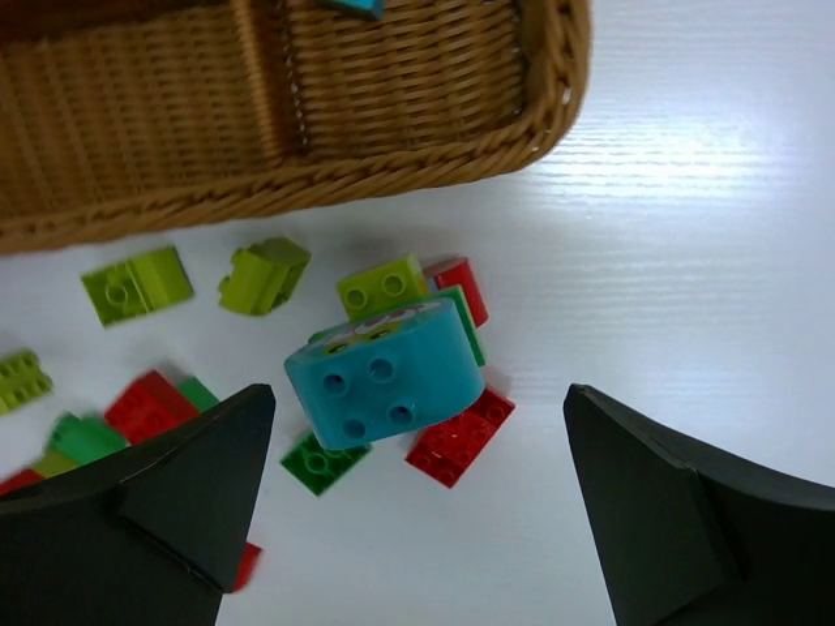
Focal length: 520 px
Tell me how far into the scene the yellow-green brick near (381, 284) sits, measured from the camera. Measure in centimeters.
around 20.0 centimetres

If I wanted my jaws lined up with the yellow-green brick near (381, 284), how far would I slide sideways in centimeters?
1.4 centimetres to the left

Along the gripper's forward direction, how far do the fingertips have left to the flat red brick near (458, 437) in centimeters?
around 5.3 centimetres

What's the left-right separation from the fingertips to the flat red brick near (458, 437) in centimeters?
2.0 centimetres to the right

